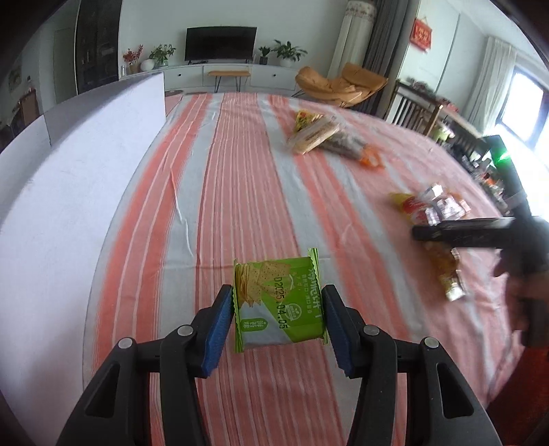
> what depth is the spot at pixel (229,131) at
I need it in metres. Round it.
0.31 m
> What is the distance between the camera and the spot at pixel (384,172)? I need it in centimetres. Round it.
30 cm
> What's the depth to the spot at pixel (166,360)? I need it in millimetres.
54 mm
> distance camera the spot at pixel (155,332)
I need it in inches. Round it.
4 in
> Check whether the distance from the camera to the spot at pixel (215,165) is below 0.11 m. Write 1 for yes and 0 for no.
0
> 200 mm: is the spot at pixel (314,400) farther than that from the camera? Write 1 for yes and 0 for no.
0
